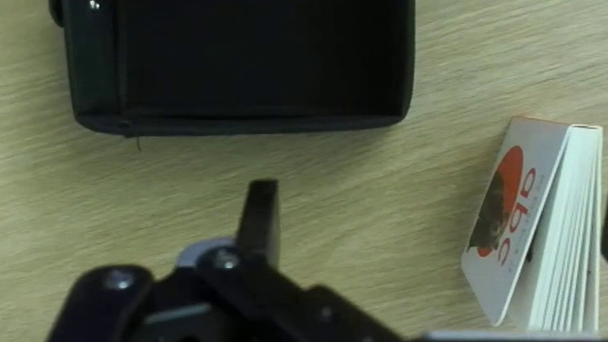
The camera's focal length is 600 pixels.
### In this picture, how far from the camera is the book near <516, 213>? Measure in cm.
27 cm.

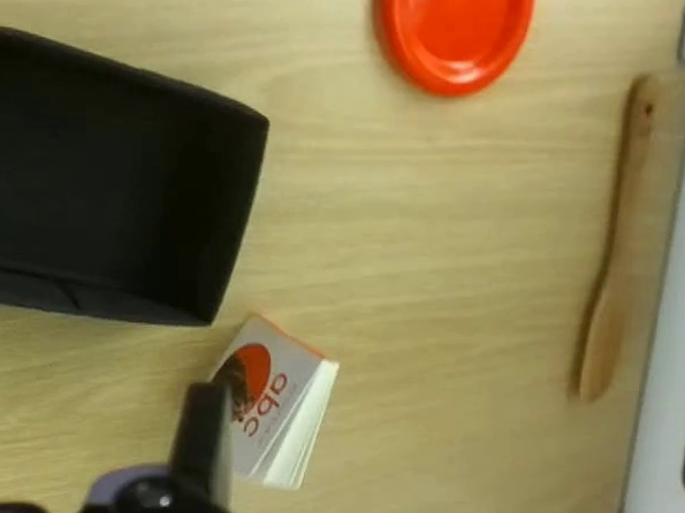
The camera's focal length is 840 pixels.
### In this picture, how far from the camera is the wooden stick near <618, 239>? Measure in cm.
77 cm.

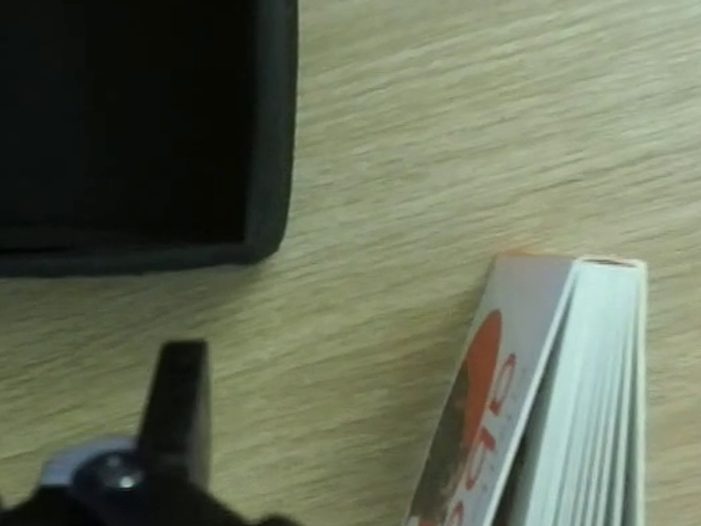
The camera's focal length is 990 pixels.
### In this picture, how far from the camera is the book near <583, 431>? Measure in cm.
18 cm.

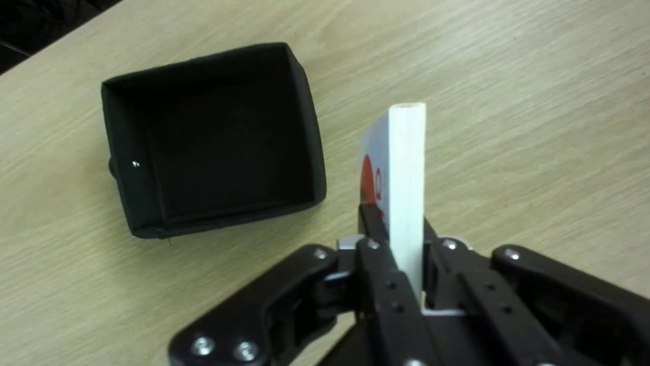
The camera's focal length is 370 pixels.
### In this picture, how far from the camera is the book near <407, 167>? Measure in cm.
14 cm.

